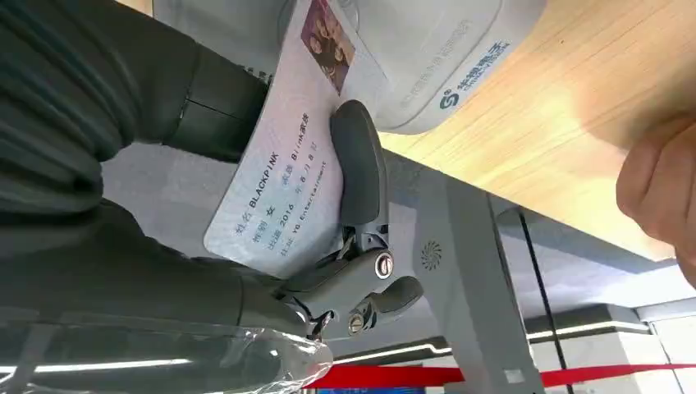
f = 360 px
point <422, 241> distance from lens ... 46.2 in.
